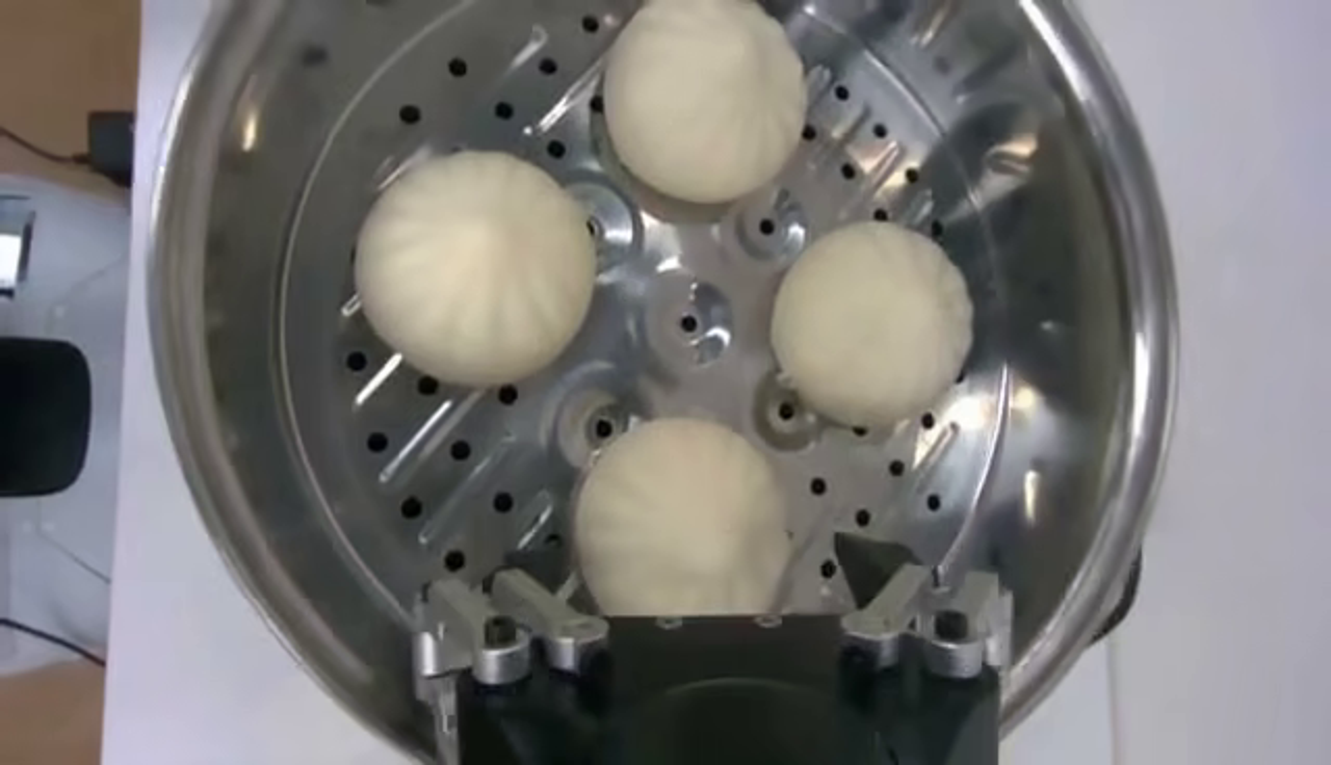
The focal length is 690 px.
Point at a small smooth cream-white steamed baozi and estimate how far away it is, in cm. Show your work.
Location: (473, 250)
Edge pixels: (356, 269), (593, 269)
Span in pixels = 593 - 356 = 237 px
Real span ≈ 7.3 cm
Depth = focal length * real span / span in pixels = 690 * 7.3 / 237 = 21.3 cm
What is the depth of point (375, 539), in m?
0.22
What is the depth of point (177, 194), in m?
0.16
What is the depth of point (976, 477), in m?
0.27
